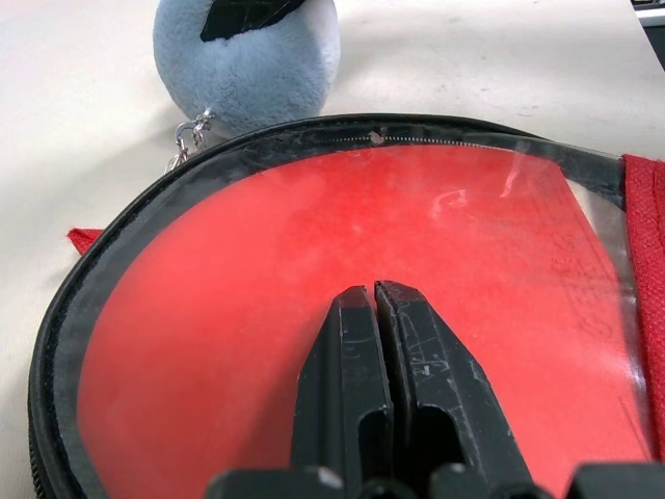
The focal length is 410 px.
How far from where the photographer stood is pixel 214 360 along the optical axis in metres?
0.100

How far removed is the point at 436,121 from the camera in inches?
6.21

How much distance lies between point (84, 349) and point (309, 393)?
67mm

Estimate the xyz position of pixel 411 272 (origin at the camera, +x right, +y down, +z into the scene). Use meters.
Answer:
(0.022, 0.006, 0.115)

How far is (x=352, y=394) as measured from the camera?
6.1 centimetres

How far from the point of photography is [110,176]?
0.592 feet

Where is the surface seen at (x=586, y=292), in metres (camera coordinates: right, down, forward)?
(0.068, 0.011, 0.109)

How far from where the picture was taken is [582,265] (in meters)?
0.114

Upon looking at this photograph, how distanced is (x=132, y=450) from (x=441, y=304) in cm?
8.0

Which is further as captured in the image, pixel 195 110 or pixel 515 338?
pixel 195 110

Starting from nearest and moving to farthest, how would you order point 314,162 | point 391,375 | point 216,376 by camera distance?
point 391,375 < point 216,376 < point 314,162

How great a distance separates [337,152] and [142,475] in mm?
116

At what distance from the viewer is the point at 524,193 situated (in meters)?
0.134

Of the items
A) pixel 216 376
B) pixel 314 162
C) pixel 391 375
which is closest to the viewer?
pixel 391 375

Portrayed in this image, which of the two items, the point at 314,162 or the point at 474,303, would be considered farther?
the point at 314,162

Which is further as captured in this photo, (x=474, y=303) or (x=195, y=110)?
(x=195, y=110)

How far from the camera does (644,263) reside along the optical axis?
0.113 metres

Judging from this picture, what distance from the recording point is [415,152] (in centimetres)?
15.2

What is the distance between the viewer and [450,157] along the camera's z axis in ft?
0.487

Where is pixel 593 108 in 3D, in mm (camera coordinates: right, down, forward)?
(122, -67, 189)

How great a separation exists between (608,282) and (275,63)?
0.462 feet

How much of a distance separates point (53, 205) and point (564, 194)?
0.647ft

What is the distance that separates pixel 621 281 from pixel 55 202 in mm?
207
